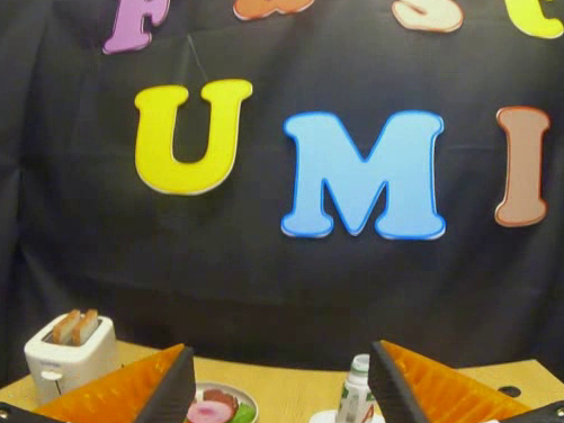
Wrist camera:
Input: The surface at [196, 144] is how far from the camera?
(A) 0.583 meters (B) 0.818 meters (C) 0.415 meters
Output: B
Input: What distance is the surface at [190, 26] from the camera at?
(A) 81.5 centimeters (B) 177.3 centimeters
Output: A
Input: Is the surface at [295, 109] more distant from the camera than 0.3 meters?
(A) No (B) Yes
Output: B
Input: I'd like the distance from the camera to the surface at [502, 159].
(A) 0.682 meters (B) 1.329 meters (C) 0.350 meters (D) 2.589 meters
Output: A
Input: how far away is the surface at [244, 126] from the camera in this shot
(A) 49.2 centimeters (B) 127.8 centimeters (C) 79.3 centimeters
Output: C
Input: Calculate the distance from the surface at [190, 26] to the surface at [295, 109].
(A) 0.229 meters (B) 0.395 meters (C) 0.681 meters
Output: B
